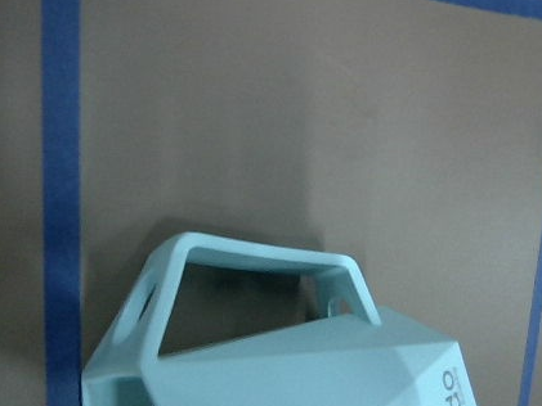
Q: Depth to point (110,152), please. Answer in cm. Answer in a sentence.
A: I'd say 17.2 cm.
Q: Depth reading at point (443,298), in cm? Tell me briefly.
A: Roughly 26.9 cm from the viewpoint.
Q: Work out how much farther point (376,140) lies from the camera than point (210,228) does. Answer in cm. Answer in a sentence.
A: That's about 3.5 cm.
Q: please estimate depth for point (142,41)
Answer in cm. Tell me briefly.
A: Estimated at 17.2 cm.
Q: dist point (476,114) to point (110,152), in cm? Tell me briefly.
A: Somewhere around 16.3 cm.
